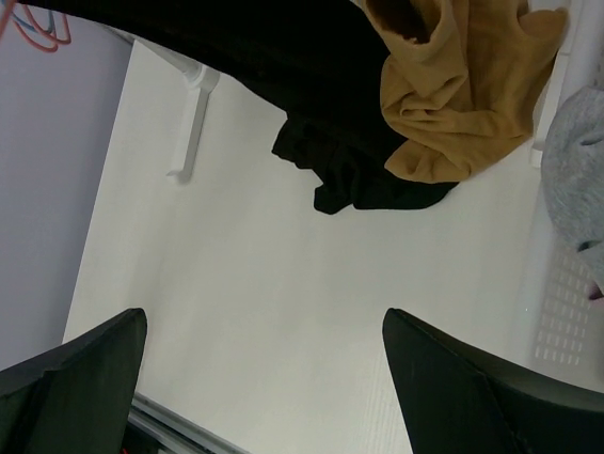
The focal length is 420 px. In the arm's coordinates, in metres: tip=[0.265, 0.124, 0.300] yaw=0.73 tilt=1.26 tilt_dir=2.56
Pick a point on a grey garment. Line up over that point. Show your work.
Grey garment: pixel (574, 159)
Spot straight below the gripper: (474, 357)
Gap right in the image: about 0.099 m
Gap up in the image: about 0.100 m
Image right, in the arm's axes = (cos(yaw), sin(yaw)) = (cos(0.73), sin(0.73)) = (0.745, 0.667)
Image up, in the arm's axes = (-sin(yaw), cos(yaw)) = (-0.667, 0.745)
Move = gap right * image right + gap up * image up = 0.099 * (0.745, 0.667) + 0.100 * (-0.667, 0.745) = (0.007, 0.141) m
Target = tip + move = (0.265, 0.124) + (0.007, 0.141) = (0.272, 0.265) m
Length of the move = sqrt(0.007^2 + 0.141^2) = 0.141 m
Already lined up (within 0.02 m)? 0.141 >= 0.02, so no
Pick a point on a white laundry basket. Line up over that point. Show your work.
White laundry basket: pixel (557, 339)
Spot straight below the gripper: (474, 357)
Gap right in the image: about 0.068 m
Gap up in the image: about 0.005 m
Image right, in the arm's axes = (cos(yaw), sin(yaw)) = (cos(0.73), sin(0.73)) = (0.745, 0.667)
Image up, in the arm's axes = (-sin(yaw), cos(yaw)) = (-0.667, 0.745)
Move = gap right * image right + gap up * image up = 0.068 * (0.745, 0.667) + 0.005 * (-0.667, 0.745) = (0.047, 0.049) m
Target = tip + move = (0.265, 0.124) + (0.047, 0.049) = (0.312, 0.173) m
Length of the move = sqrt(0.047^2 + 0.049^2) = 0.068 m
Already lined up (within 0.02 m)? 0.068 >= 0.02, so no
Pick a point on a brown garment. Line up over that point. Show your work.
Brown garment: pixel (462, 75)
Spot straight below the gripper: (474, 357)
Gap right in the image: about 0.046 m, ignoring height (the point only appears left of the landing spot because of the viewpoint)
Gap up in the image: about 0.202 m
Image right, in the arm's axes = (cos(yaw), sin(yaw)) = (cos(0.73), sin(0.73)) = (0.745, 0.667)
Image up, in the arm's axes = (-sin(yaw), cos(yaw)) = (-0.667, 0.745)
Move = gap right * image right + gap up * image up = 0.046 * (0.745, 0.667) + 0.202 * (-0.667, 0.745) = (-0.100, 0.181) m
Target = tip + move = (0.265, 0.124) + (-0.100, 0.181) = (0.165, 0.305) m
Length of the move = sqrt((-0.100)^2 + 0.181^2) = 0.207 m
Already lined up (within 0.02 m)? 0.207 >= 0.02, so no
